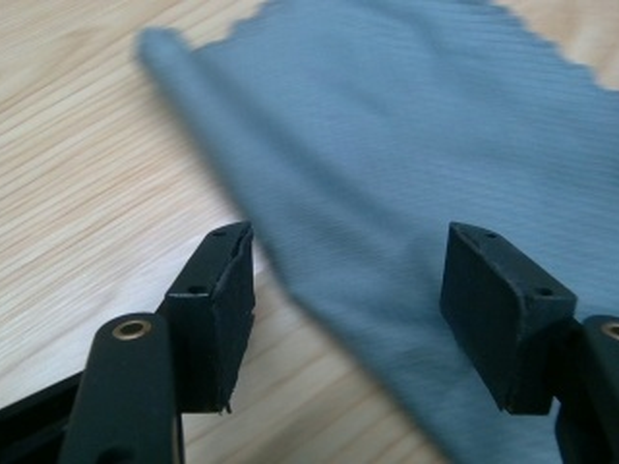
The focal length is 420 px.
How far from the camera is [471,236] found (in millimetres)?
86

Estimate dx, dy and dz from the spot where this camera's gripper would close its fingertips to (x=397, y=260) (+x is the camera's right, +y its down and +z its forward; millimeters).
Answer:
(15, 0, 0)

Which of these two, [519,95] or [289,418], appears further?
[519,95]

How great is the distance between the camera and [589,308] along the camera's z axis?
0.09 m

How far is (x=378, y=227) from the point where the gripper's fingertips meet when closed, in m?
0.01

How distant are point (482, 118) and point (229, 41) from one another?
3.55 inches

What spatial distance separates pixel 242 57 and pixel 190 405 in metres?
0.12

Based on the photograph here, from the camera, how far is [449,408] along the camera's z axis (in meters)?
0.08

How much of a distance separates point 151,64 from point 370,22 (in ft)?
0.26

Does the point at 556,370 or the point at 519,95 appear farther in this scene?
the point at 519,95

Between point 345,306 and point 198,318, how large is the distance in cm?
4.8

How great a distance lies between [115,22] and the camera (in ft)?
0.50

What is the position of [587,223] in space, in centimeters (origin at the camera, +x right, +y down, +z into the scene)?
(7.8, -0.2, 11.8)

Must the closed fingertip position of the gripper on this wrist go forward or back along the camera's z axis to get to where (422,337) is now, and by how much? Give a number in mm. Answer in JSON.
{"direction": "back", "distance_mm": 18}

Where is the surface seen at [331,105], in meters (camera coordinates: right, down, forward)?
(0.007, -0.041, 0.136)

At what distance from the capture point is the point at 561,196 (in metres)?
0.12

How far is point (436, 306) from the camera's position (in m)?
0.10

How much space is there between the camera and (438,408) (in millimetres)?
86

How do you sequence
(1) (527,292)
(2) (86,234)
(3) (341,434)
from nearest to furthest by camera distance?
(1) (527,292) → (3) (341,434) → (2) (86,234)

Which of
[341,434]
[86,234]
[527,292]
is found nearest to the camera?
[527,292]

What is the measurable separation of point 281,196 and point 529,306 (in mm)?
72

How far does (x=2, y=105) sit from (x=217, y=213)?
0.09 metres

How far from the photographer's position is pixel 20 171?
12.7 centimetres

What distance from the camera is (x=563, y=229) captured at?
11.7 cm

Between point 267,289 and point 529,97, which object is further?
point 529,97

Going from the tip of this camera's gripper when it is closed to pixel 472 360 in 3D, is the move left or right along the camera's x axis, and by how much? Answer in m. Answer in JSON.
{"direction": "right", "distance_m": 0.023}

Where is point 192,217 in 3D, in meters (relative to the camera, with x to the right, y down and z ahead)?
(-0.033, -0.004, 0.120)
